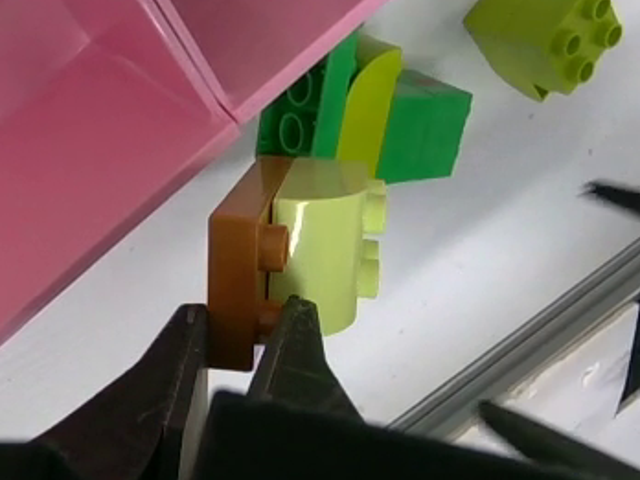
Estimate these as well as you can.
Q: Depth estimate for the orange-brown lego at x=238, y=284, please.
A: Looks like 0.136 metres.
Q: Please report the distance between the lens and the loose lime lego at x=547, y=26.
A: I'd estimate 0.264 metres.
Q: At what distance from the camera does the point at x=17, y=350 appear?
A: 0.231 metres or so.
